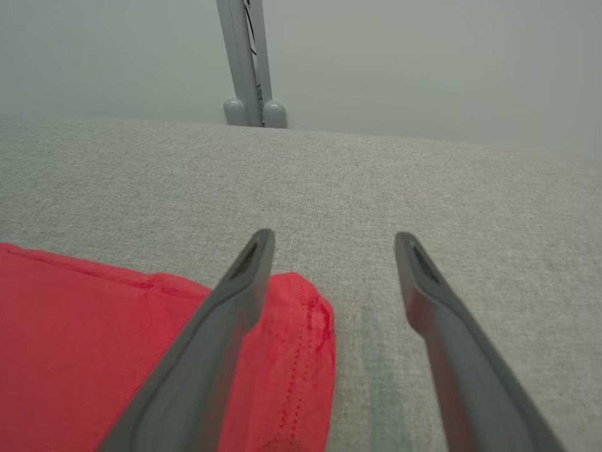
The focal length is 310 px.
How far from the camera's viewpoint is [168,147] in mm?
248

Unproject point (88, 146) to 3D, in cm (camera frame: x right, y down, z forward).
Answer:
(-16.3, -6.2, 25.0)

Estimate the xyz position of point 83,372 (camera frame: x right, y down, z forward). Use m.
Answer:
(-0.087, 0.059, 0.130)

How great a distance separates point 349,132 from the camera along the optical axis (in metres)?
0.545

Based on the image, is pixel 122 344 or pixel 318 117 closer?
pixel 122 344

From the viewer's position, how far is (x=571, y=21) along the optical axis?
0.346m

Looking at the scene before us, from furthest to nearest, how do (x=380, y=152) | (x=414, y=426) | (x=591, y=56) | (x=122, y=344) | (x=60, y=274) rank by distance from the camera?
1. (x=591, y=56)
2. (x=380, y=152)
3. (x=60, y=274)
4. (x=122, y=344)
5. (x=414, y=426)

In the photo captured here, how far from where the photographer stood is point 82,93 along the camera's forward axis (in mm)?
579

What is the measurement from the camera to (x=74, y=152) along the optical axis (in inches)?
9.65

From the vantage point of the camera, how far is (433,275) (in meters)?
0.084

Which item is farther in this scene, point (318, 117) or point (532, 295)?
point (318, 117)

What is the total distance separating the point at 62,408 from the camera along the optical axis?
12.2 centimetres

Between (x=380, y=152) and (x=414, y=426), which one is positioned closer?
(x=414, y=426)

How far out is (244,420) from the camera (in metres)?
0.111

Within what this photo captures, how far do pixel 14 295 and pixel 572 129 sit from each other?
26.89 inches

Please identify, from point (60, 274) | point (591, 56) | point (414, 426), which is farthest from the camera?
point (591, 56)

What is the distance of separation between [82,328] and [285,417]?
0.317ft

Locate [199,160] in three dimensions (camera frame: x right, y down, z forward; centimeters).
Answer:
(-7.5, -4.9, 23.5)

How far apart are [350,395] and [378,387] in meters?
0.012

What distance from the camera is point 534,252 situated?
0.538ft

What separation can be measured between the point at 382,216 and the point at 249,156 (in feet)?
0.378

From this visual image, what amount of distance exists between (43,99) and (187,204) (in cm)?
61.8
